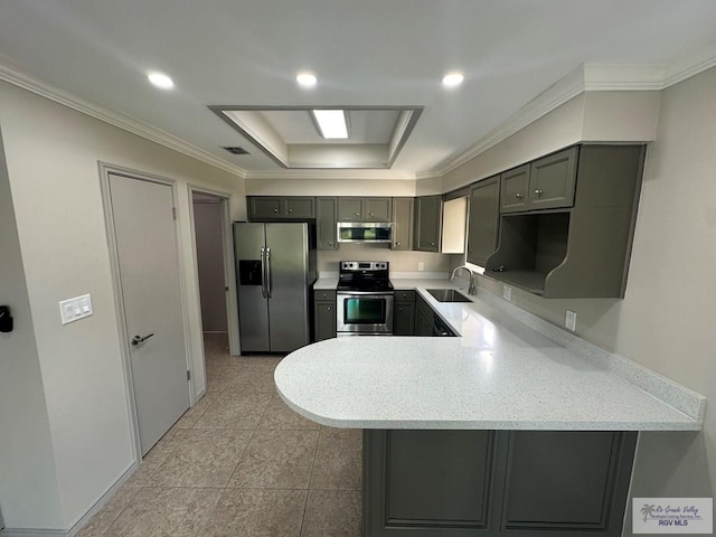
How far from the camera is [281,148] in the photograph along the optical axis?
332 centimetres

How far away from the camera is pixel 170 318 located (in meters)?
2.40

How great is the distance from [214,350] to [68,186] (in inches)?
115

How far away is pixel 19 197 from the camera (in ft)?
4.43

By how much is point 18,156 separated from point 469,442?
2.46m

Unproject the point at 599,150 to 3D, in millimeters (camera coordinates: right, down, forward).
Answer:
(1113, -545, 1359)

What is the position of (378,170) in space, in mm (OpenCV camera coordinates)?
(261, -1236, 3717)

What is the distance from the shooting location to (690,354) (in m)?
1.17

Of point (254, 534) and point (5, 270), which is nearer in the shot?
point (5, 270)

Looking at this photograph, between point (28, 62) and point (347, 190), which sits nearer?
point (28, 62)

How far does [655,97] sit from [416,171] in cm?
257

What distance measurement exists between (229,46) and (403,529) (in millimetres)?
2318

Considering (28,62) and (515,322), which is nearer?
(28,62)

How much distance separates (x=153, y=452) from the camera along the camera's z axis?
7.23 ft

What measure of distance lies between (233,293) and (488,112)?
326 cm

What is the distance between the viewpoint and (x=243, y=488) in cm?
191

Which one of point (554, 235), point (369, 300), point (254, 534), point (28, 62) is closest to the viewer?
point (28, 62)

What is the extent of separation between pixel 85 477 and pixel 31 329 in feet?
3.11

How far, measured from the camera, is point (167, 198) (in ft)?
7.69

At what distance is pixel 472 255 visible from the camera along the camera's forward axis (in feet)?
8.71

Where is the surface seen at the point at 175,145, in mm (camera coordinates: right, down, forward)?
(-1493, -1000, 2402)

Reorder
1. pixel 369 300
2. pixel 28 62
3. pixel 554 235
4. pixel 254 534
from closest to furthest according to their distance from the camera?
pixel 28 62, pixel 254 534, pixel 554 235, pixel 369 300

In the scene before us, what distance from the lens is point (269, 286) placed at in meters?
3.61
